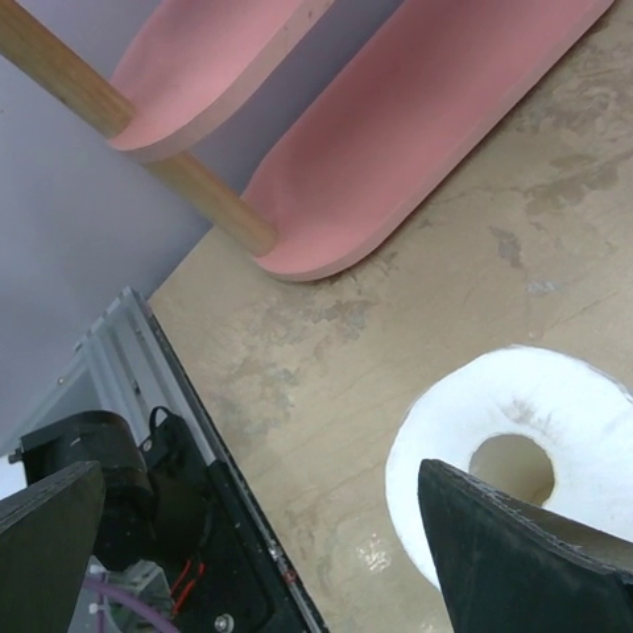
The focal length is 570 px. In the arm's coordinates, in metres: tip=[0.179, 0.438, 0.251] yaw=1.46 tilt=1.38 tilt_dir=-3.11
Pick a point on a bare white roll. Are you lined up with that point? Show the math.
Bare white roll: at (528, 394)
Spot straight below the gripper: (527, 586)
Gap right in the image ≈ 0.046 m
Gap up in the image ≈ 0.058 m
Image right, in the arm's axes = (cos(yaw), sin(yaw)) = (cos(1.46), sin(1.46)) = (0.111, 0.994)
Image up, in the arm's axes = (-sin(yaw), cos(yaw)) = (-0.994, 0.111)
Move = gap right × image right + gap up × image up = 0.046 × (0.111, 0.994) + 0.058 × (-0.994, 0.111) = (-0.053, 0.052) m
Goal = tip + move = (0.179, 0.438) + (-0.053, 0.052) = (0.126, 0.490) m
Distance to move = √((-0.053)² + 0.052²) = 0.074 m
Lined up (within 0.02 m)? 0.074 ≥ 0.02, so no
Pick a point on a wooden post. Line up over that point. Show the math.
Wooden post: at (4, 25)
Spot straight below the gripper: (527, 586)
Gap right in the image ≈ -0.132 m
Gap up in the image ≈ 0.272 m
Image right, in the arm's axes = (cos(yaw), sin(yaw)) = (cos(1.46), sin(1.46)) = (0.111, 0.994)
Image up, in the arm's axes = (-sin(yaw), cos(yaw)) = (-0.994, 0.111)
Move = gap right × image right + gap up × image up = -0.132 × (0.111, 0.994) + 0.272 × (-0.994, 0.111) = (-0.285, -0.101) m
Goal = tip + move = (0.179, 0.438) + (-0.285, -0.101) = (-0.106, 0.337) m
Distance to move = √((-0.285)² + (-0.101)²) = 0.302 m
Lined up before the move (within 0.02 m)? 0.302 ≥ 0.02, so no
